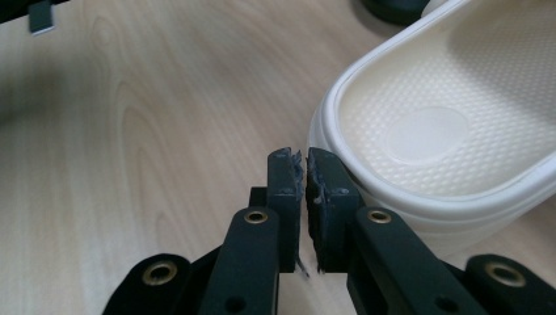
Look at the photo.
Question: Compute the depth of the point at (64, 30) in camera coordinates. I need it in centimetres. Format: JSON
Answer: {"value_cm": 25.6}

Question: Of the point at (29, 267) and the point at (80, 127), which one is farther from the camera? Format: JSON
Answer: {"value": "point at (80, 127)"}

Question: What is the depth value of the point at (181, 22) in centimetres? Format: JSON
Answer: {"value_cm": 24.4}

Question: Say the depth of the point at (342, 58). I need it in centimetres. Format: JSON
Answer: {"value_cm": 20.6}

